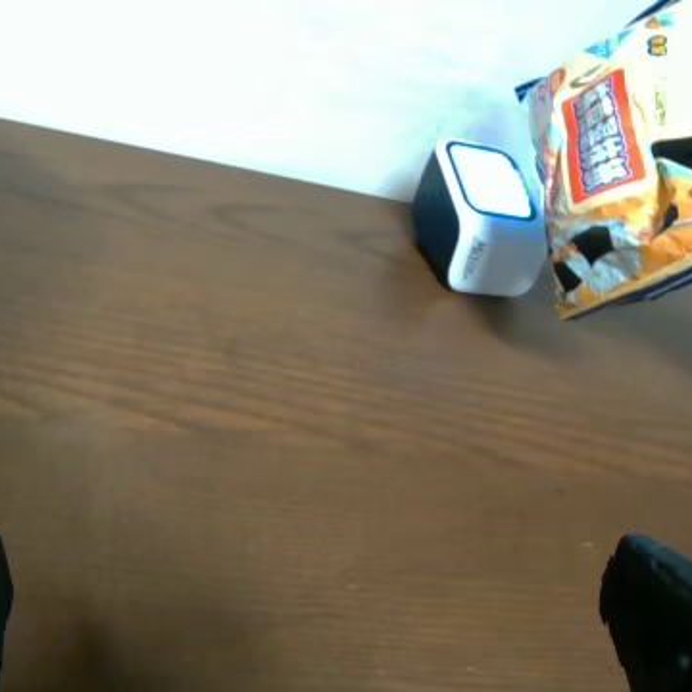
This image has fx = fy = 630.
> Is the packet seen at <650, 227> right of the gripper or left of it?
The answer is right.
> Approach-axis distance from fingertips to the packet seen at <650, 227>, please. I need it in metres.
0.29 metres in the pointing direction.
